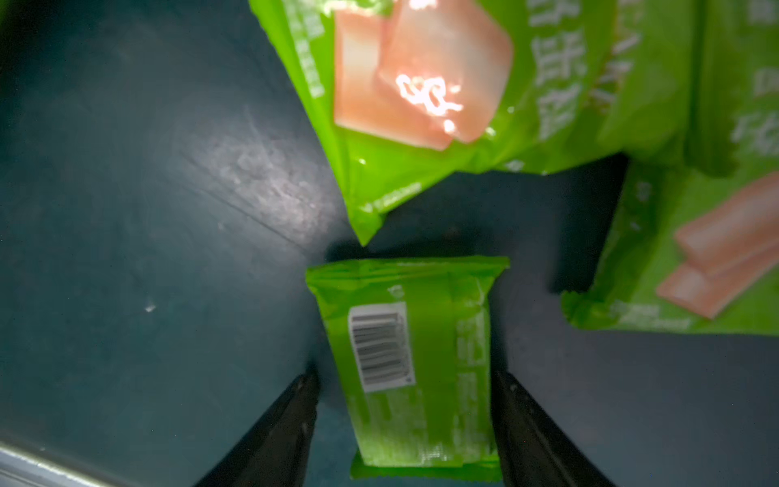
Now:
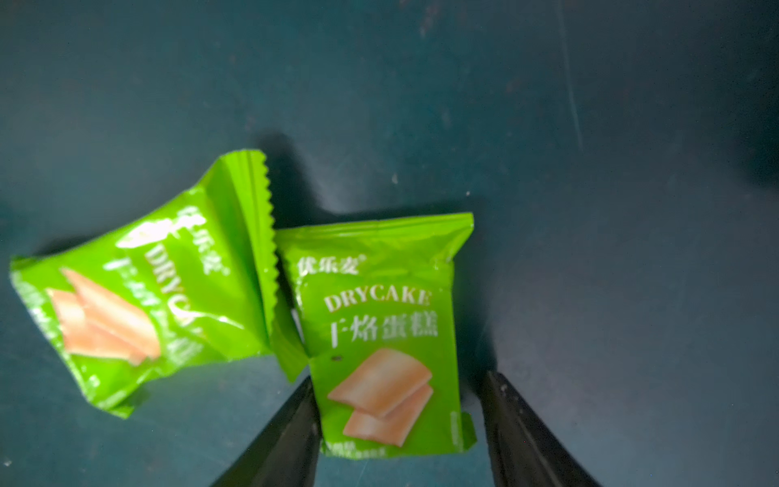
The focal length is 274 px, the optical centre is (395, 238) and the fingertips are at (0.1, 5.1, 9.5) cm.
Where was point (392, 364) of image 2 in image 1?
[770, 202]
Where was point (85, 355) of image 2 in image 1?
[359, 132]
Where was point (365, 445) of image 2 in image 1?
[670, 313]
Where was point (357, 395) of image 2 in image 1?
[702, 239]
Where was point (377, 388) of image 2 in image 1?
[732, 232]
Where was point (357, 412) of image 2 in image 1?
[685, 265]
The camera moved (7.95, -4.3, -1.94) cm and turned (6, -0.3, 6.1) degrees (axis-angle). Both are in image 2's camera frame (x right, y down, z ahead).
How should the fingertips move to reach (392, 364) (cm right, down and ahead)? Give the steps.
Same point in image 1: (770, 202)
Lens distortion: small
Without the rotation = (770, 202) rotated by (-6, 0.3, -6.1) degrees = (764, 191)
Parallax in x = 764 - 392 = 372 px
Pixels from centre = 764 - 395 = 369 px
Depth = (focal length * move right - pixels from centre * move ahead) / parallax = (274 * 7.95 - 369 * (-1.94)) / 372 = (2178.3 - (-715.86)) / 372 = 2894.16 / 372 = 7.8 cm
Right of the camera ≈ -0.1 cm
Down from the camera ≈ 3.4 cm
Offset = (right, down, depth) - fingertips = (-0.1, 3.4, 7.8) - (0.1, 5.1, 9.5) = (-0.2, -1.7, -1.7) cm
If I closed now, would that point be between the fingertips? no
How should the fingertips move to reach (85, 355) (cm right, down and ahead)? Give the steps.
Same point in image 1: (359, 132)
Lens distortion: small
Without the rotation = (359, 132) rotated by (-6, 0.3, -6.1) degrees = (352, 168)
Parallax in x = 352 - 85 = 267 px
Pixels from centre = 352 - 395 = -43 px
Depth = (focal length * move right - pixels from centre * move ahead) / parallax = (274 * 7.95 - (-43) * (-1.94)) / 267 = (2178.3 - 83.42) / 267 = 2094.88 / 267 = 7.8 cm
Right of the camera ≈ -8.9 cm
Down from the camera ≈ 3.2 cm
Offset = (right, down, depth) - fingertips = (-8.9, 3.2, 7.8) - (0.1, 5.1, 9.5) = (-9.0, -1.9, -1.7) cm
If I closed now, would that point be between the fingertips? no
